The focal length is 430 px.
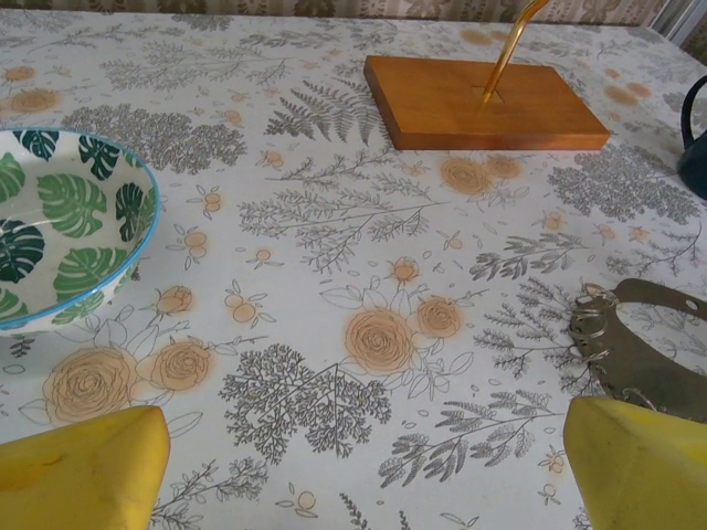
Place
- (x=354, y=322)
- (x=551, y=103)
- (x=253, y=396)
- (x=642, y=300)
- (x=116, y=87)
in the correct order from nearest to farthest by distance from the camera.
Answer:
(x=253, y=396), (x=354, y=322), (x=642, y=300), (x=116, y=87), (x=551, y=103)

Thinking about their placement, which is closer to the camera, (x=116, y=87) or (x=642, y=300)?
(x=642, y=300)

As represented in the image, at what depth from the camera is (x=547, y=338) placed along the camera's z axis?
268 mm

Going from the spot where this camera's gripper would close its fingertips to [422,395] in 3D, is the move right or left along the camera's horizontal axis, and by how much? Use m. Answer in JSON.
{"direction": "right", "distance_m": 0.033}

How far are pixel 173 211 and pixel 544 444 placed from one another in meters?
0.259

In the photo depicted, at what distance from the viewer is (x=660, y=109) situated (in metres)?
0.487

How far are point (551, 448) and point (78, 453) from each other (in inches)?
8.81

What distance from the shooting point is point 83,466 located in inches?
2.71

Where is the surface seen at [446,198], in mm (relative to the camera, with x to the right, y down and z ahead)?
(69, -52, 331)

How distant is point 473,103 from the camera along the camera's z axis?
1.280 feet

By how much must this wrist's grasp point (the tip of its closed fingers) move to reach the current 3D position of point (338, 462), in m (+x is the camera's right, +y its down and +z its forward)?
(-0.011, 0.059, 0.110)

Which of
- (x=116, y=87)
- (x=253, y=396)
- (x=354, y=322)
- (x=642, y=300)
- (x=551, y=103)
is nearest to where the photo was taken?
(x=253, y=396)

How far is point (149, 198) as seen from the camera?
0.215m

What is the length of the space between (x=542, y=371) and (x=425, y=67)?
0.304m

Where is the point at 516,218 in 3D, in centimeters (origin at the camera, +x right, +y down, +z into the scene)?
(12.3, -3.7, 33.1)

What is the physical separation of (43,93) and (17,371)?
0.764 ft

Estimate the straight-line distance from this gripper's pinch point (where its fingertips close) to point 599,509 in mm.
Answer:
48

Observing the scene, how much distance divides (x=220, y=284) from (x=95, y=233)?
2.96 inches

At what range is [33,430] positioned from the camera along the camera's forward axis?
190 millimetres

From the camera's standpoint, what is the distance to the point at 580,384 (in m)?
0.251

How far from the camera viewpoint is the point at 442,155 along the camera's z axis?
36.3 cm

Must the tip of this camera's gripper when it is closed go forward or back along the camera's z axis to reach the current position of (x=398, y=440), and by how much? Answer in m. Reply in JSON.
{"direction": "forward", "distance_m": 0.121}

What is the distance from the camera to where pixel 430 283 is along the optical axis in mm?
278

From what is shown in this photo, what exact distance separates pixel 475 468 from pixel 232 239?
0.191m

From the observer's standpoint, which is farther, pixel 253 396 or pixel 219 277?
pixel 219 277

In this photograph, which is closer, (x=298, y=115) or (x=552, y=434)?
(x=552, y=434)

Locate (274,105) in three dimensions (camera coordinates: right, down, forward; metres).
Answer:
(-0.070, -0.136, 0.365)
